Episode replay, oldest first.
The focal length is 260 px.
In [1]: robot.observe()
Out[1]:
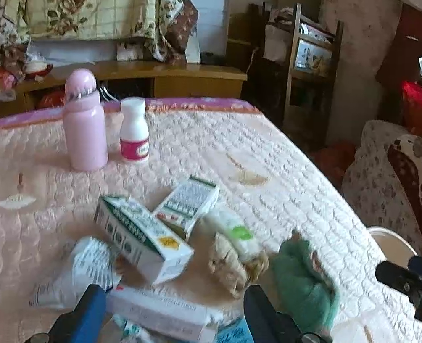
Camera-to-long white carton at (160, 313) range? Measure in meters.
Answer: 0.18 meters
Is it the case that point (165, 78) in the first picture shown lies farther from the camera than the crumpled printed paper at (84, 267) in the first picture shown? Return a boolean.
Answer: true
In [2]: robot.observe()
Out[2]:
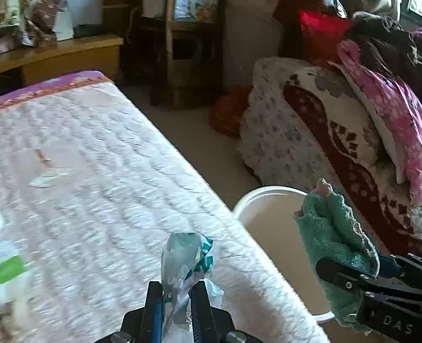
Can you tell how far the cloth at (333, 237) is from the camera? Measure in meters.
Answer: 0.20 meters
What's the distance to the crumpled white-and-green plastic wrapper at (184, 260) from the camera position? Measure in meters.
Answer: 0.11 meters
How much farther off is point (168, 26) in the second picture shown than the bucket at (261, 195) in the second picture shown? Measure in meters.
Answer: 0.69 meters
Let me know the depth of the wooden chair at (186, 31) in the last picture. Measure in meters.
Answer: 1.27 meters
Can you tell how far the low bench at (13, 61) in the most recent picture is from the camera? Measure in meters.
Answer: 0.92 meters
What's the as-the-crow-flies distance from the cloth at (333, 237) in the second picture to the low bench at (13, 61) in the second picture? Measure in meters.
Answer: 1.42 meters
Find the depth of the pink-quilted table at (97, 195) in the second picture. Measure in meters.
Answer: 0.29 meters
